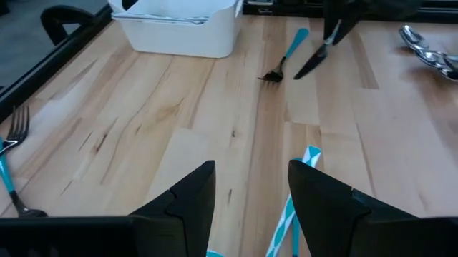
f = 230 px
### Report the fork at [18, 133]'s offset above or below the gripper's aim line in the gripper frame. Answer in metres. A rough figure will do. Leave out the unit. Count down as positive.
0.04

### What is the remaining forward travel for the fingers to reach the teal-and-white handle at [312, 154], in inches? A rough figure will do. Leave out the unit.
5

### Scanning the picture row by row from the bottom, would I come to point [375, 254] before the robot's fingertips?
yes

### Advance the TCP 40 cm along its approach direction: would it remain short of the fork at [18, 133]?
no

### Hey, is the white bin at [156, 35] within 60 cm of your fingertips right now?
yes

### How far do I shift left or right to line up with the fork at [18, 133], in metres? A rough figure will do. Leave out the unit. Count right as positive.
-0.27

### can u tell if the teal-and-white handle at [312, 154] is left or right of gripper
right

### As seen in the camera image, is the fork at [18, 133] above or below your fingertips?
above

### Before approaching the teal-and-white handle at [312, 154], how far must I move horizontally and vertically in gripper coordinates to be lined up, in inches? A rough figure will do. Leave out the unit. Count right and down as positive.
3, 2

